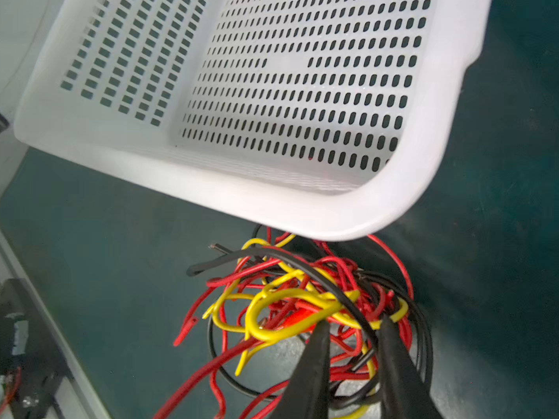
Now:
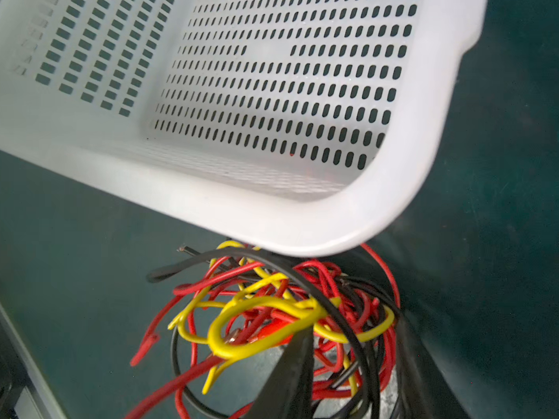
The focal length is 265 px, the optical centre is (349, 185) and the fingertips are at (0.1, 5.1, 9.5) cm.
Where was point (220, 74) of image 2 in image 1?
[242, 85]
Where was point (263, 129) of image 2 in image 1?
[283, 135]
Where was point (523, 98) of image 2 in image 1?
[528, 102]
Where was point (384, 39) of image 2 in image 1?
[395, 50]
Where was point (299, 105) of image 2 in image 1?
[316, 112]
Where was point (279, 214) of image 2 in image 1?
[310, 206]
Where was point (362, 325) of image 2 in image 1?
[378, 315]
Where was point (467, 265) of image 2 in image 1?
[476, 260]
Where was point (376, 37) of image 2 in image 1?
[388, 48]
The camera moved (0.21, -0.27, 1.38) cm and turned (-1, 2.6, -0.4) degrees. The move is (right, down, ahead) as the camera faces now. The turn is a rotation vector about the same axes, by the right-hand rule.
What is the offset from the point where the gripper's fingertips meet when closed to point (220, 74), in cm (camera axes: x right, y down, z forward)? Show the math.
Match in image 1: (242, 85)
Lens distortion: small
Corrected for the turn = (242, 85) rotated by (1, -2.6, 0.4) degrees = (228, 77)
Parallax in x = 228 - 220 = 8 px, too small to triangulate
Estimated depth ≈ 25.2 cm
Right of the camera ≈ -12.3 cm
Down from the camera ≈ -9.8 cm
Offset = (right, down, depth) - fingertips = (-12.3, -9.8, 25.2) - (0.1, 5.1, 9.5) = (-12.4, -14.9, 15.7) cm
Is that point where the fingertips would close? no
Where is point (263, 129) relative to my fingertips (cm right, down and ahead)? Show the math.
Match in image 1: (283, 135)
Lens distortion: small
Corrected for the turn = (283, 135) rotated by (1, -2.6, 0.4) degrees = (270, 129)
Parallax in x = 270 - 263 = 7 px, too small to triangulate
Estimated depth ≈ 21.7 cm
Right of the camera ≈ -7.1 cm
Down from the camera ≈ -4.3 cm
Offset = (right, down, depth) - fingertips = (-7.1, -4.3, 21.7) - (0.1, 5.1, 9.5) = (-7.2, -9.4, 12.2) cm
Is that point where the fingertips would close? no
